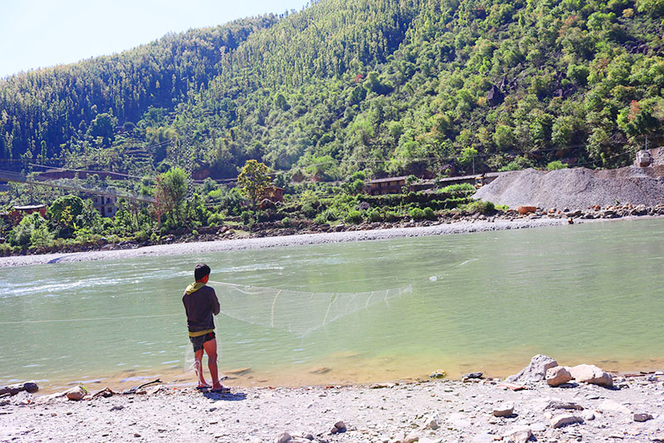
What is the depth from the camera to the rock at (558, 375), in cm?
669.1
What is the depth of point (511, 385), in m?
6.725
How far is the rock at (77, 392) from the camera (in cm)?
793.4
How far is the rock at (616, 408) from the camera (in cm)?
559.8
